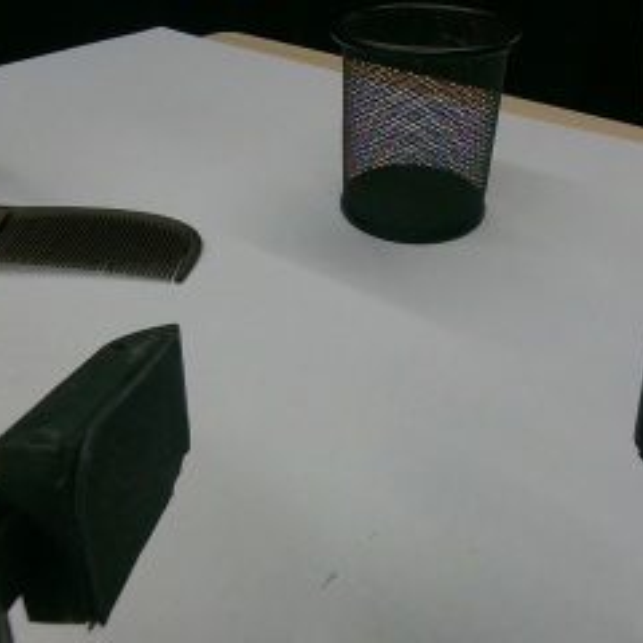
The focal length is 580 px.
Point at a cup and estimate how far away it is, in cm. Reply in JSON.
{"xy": [421, 49], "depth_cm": 24.3}
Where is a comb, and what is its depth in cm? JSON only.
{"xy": [121, 242], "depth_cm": 29.8}
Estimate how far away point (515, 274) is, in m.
0.293
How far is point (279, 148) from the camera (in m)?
0.401
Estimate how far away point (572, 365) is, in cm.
24.4
